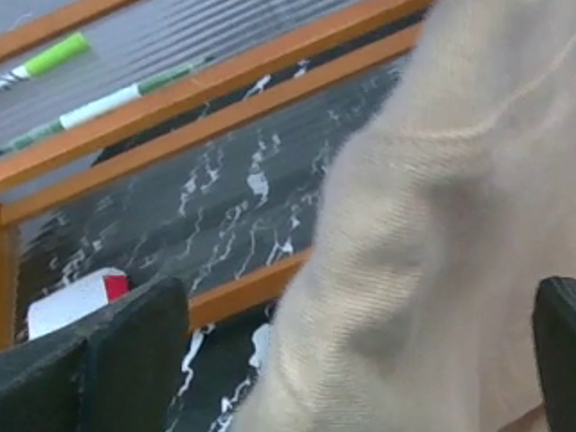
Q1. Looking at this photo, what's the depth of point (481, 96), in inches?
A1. Its depth is about 4.1 inches.

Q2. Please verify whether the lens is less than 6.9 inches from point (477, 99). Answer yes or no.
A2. yes

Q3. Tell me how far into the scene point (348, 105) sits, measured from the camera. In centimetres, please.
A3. 57.4 centimetres, roughly.

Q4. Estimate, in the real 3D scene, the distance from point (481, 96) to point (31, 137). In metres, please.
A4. Around 0.367 metres, point to point.

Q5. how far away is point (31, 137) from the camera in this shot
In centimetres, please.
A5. Close to 42.7 centimetres.

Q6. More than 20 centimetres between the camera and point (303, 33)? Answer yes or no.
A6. yes

